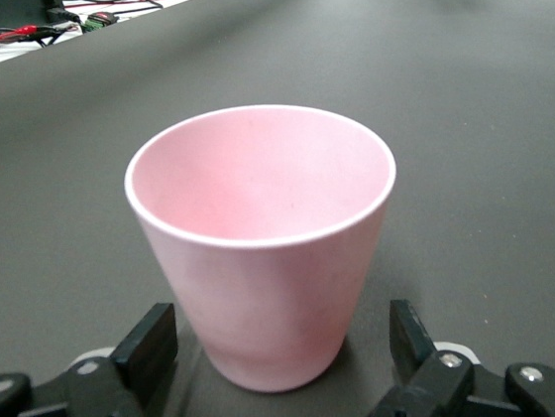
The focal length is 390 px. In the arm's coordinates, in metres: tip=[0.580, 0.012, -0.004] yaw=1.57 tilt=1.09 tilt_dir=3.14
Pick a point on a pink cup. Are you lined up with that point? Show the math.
Pink cup: at (257, 201)
Going straight down, the gripper lands at: (285, 328)
Offset right in the picture ≈ -0.010 m
Offset up in the picture ≈ 0.020 m
Picture right, in the arm's axes = (cos(yaw), sin(yaw)) = (cos(1.57), sin(1.57)) = (0.001, 1.000)
Picture up, in the arm's axes = (-sin(yaw), cos(yaw)) = (-1.000, 0.001)
Move = offset right × picture right + offset up × picture up = -0.010 × (0.001, 1.000) + 0.020 × (-1.000, 0.001) = (-0.020, -0.010) m
New position = tip + move = (0.580, 0.012) + (-0.020, -0.010) = (0.560, 0.002) m
Length of the move = √((-0.020)² + (-0.010)²) = 0.022 m
Lined up (within 0.02 m)? 0.022 ≥ 0.02, so no
